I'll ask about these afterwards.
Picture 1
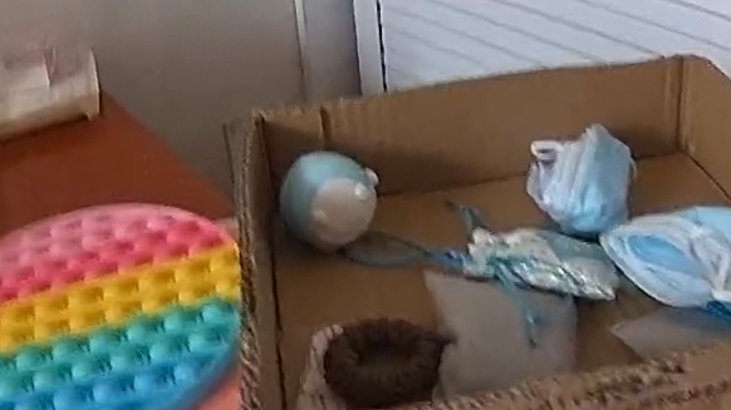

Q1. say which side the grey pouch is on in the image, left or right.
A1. right

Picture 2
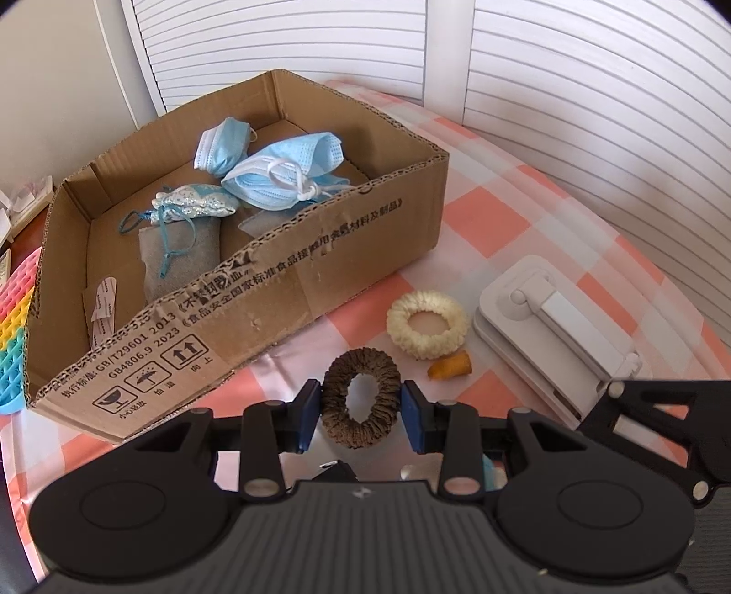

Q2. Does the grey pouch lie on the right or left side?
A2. left

